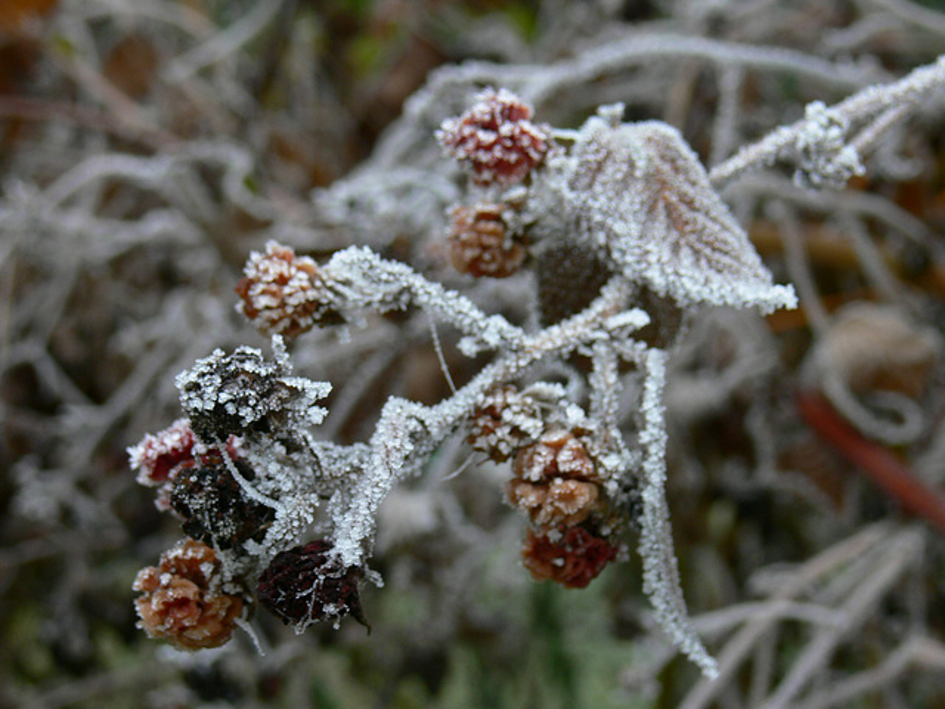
(1) How long is the frosted twig at [657, 525] from one end to the other?
A: 3.1 cm B: 5.0 cm C: 8.0 cm
Solution: A
(2) What's the length of the vector from the frost-covered leaf at [662, 216] to the frosted twig at [657, 525] (centimeters)?
Solution: 3.2 cm
(3) i need the depth for the frosted twig at [657, 525]
A: 12.6 cm B: 3.6 cm C: 6.7 cm D: 23.6 cm
Solution: A
